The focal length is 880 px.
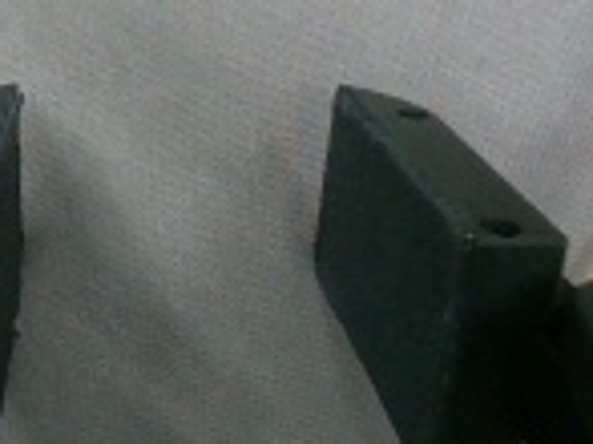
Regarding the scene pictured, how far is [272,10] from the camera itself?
11.4 cm

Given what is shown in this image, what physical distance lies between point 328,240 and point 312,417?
1.9cm

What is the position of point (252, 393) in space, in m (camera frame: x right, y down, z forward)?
(-0.005, 0.018, 0.096)

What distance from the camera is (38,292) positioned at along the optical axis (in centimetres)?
9.6

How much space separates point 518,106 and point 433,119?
19 millimetres

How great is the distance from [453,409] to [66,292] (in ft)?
0.140

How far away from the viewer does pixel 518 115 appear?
0.357 feet

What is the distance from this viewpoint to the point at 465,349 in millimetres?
77

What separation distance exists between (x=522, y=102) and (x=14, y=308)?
0.063 meters

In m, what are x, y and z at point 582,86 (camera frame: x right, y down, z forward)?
(0.033, -0.016, 0.112)

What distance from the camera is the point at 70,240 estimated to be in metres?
0.099

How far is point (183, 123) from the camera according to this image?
105mm

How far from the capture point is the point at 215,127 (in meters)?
0.105

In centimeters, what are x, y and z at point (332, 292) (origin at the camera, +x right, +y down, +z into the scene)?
(0.3, 0.7, 9.8)

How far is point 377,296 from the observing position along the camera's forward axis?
8.9 cm

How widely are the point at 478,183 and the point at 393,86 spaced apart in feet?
0.098

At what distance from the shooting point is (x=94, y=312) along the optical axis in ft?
0.318

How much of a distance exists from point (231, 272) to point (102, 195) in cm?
1.7
